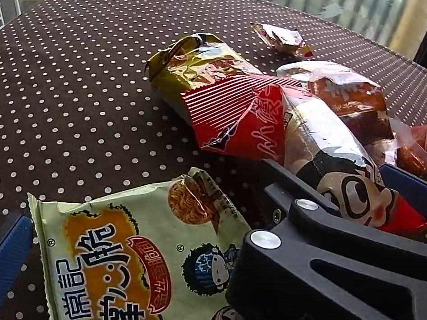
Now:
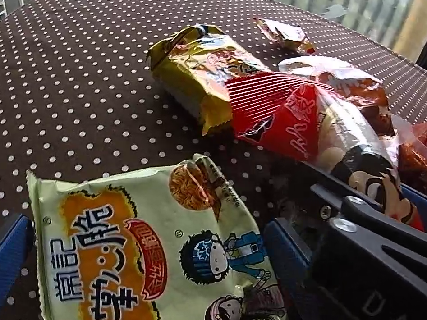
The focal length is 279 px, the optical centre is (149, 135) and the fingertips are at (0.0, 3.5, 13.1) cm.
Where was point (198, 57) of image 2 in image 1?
[196, 68]
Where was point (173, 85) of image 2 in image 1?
[172, 97]
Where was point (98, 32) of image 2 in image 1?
[95, 42]
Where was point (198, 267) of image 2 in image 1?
[200, 279]
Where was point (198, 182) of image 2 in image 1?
[196, 196]
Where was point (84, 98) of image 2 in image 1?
[84, 111]
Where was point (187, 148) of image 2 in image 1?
[187, 160]
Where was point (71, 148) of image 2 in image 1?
[73, 163]
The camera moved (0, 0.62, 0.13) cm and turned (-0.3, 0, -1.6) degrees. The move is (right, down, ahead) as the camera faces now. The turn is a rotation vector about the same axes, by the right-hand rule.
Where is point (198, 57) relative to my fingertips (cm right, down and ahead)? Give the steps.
In image 1: (196, 68)
Lens distortion: small
With the camera's turn undone = (196, 68) rotated by (0.3, 0, 1.6) degrees = (198, 68)
Shift in y = 68 − 57 = 11 px
Pixels from centre = 68 − 135 = -67 px
Depth = (focal length × move down − pixels from centre × move ahead) / shift = (279 × 0.62 − (-67) × 0.13) / 11 = (172.98 − (-8.71)) / 11 = 181.69 / 11 = 16.5 cm
Right of the camera = (x − centre x) × depth / focal length = (198 − 149) × 16.5 / 279 = 2.9 cm
Down from the camera = (y − centre y) × depth / focal length = (57 − 135) × 16.5 / 279 = -4.6 cm
From the fingertips = (right, down, depth) − fingertips = (2.9, -4.6, 16.5) − (0.0, 3.5, 13.1) = (2.9, -8.1, 3.4) cm
If I closed now, would that point be between the fingertips? no
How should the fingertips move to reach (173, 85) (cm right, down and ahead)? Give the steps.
In image 1: (172, 97)
Lens distortion: small
With the camera's turn undone = (172, 97) rotated by (0.3, 0, 1.6) degrees = (173, 96)
Shift in y = 96 − 85 = 11 px
Pixels from centre = 96 − 135 = -39 px
Depth = (focal length × move down − pixels from centre × move ahead) / shift = (279 × 0.62 − (-39) × 0.13) / 11 = (172.98 − (-5.07)) / 11 = 178.05 / 11 = 16.2 cm
Right of the camera = (x − centre x) × depth / focal length = (173 − 149) × 16.2 / 279 = 1.4 cm
Down from the camera = (y − centre y) × depth / focal length = (85 − 135) × 16.2 / 279 = -2.9 cm
From the fingertips = (right, down, depth) − fingertips = (1.4, -2.9, 16.2) − (0.0, 3.5, 13.1) = (1.4, -6.4, 3.1) cm
If I closed now, would that point be between the fingertips? no
